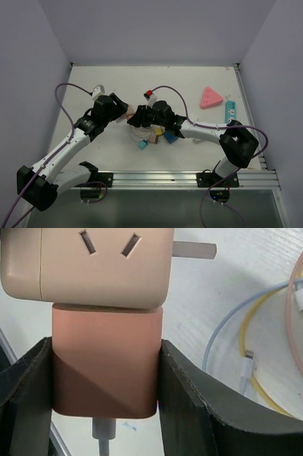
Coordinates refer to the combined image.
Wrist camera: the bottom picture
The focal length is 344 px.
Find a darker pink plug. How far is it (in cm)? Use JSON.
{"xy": [105, 358], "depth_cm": 12.4}
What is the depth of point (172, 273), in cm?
30.8
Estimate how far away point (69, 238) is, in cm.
10.7
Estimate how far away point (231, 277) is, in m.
0.271
